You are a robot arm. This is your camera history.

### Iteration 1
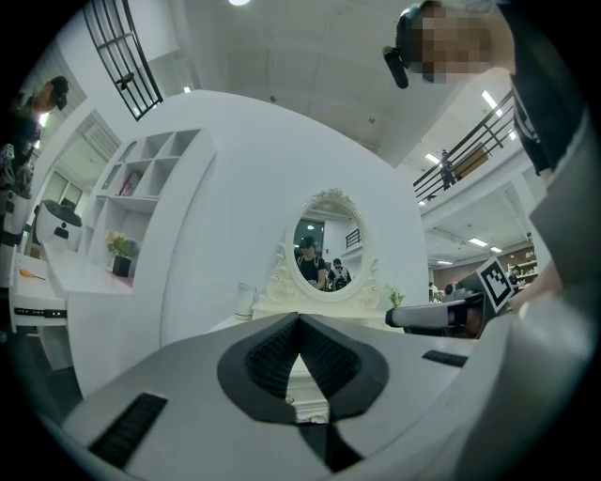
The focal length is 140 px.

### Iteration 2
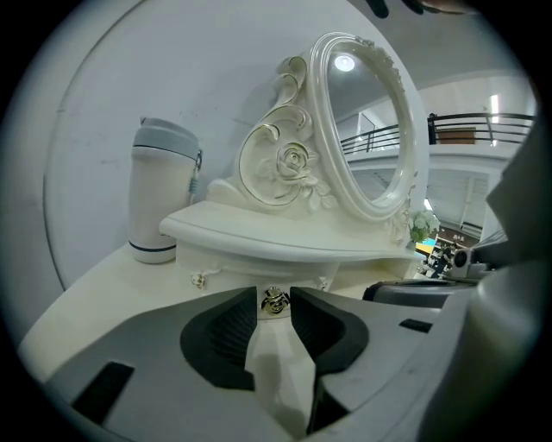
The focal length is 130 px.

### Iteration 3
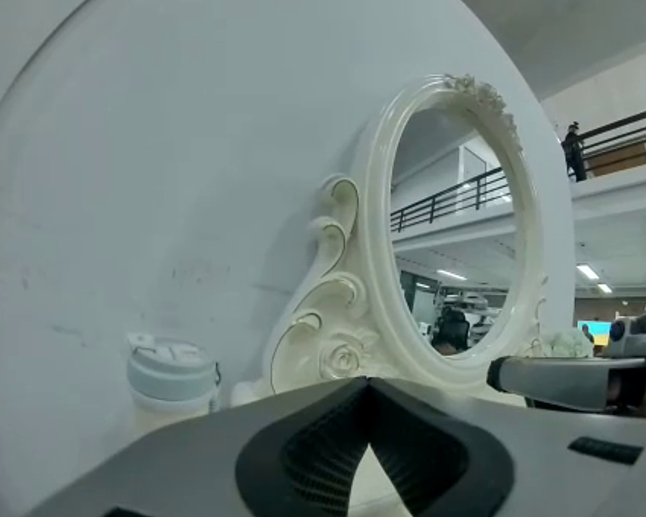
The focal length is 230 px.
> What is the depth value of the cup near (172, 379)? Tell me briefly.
6.9 in.
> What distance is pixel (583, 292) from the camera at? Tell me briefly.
Roughly 136.7 in.
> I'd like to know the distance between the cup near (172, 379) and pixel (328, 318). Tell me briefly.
It comes to 7.2 in.
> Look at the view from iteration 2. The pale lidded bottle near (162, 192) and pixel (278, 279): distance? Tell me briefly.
Around 6.4 in, point to point.
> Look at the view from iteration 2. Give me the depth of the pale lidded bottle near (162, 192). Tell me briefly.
It's roughly 4.9 in from the lens.
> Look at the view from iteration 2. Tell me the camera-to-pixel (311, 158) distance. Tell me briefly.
8.8 in.
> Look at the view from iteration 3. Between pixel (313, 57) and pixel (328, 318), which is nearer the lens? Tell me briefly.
Pixel (328, 318) is nearer.
